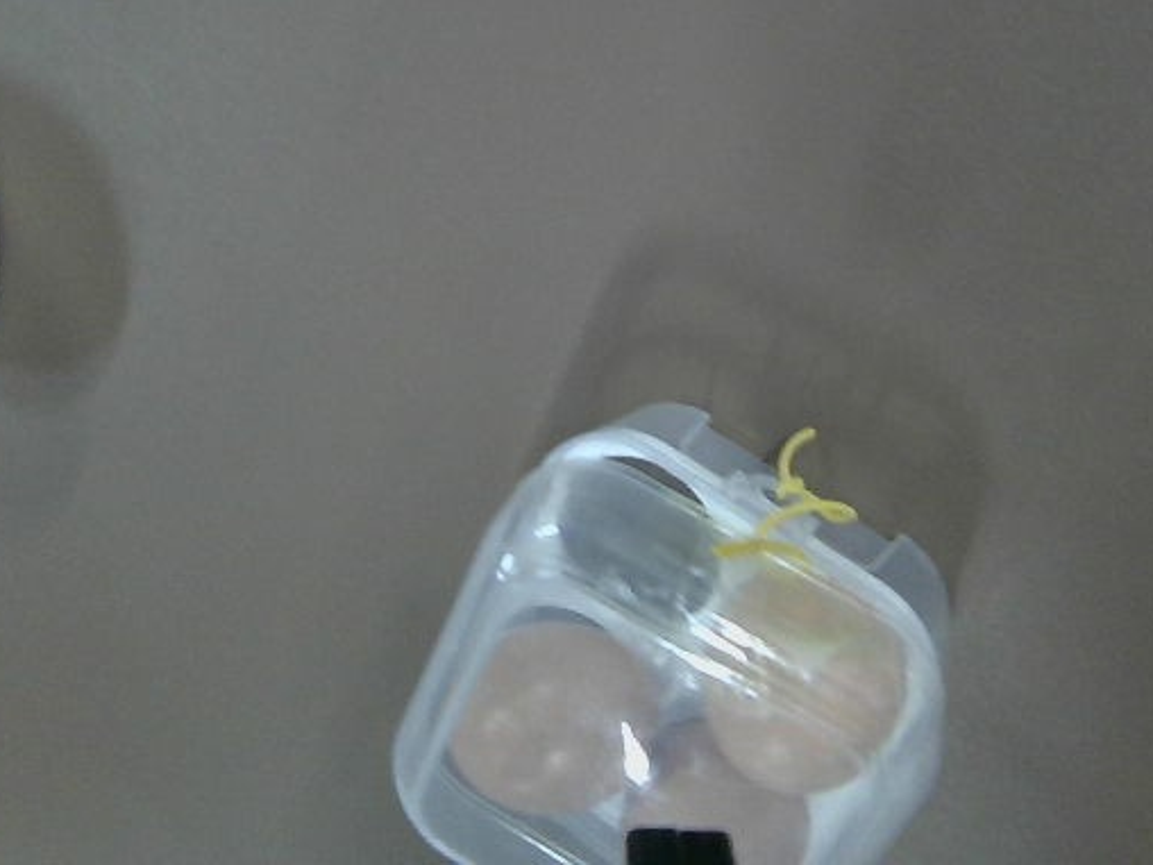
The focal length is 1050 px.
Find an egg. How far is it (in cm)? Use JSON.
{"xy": [557, 718], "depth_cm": 23.6}
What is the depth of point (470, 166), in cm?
28.5
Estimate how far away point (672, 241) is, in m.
0.26
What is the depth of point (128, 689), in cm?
39.3
